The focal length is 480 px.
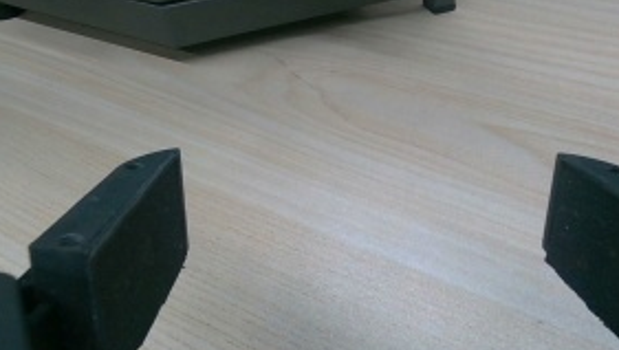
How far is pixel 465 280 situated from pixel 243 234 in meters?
0.07

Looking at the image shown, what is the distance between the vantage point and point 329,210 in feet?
0.50

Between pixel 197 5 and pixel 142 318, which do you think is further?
pixel 197 5

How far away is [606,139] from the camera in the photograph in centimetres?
16.5

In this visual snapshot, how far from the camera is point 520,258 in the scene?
0.14 meters

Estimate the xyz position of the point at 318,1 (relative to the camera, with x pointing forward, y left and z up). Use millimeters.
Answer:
(207, -4, 77)

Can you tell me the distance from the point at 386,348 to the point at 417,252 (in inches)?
1.20

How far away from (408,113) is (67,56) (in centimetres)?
16.6

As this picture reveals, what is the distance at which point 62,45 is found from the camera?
0.786 ft

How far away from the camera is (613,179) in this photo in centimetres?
7.7

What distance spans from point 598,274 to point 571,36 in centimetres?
17.0

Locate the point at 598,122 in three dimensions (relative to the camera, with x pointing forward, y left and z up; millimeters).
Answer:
(172, -106, 19)

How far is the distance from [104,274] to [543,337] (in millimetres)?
105

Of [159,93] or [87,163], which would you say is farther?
[159,93]

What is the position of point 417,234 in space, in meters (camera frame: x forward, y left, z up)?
(0.144, -0.032, -0.018)

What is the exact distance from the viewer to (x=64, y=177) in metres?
0.17

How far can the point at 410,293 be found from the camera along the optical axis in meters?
0.13

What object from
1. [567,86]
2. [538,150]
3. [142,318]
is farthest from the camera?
[567,86]

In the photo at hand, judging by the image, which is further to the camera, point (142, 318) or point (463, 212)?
point (463, 212)

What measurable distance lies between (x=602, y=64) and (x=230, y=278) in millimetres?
173

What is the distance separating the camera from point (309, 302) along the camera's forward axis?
132 millimetres

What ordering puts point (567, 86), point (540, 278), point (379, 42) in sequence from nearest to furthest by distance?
point (540, 278)
point (567, 86)
point (379, 42)

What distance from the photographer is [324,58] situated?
0.21 metres
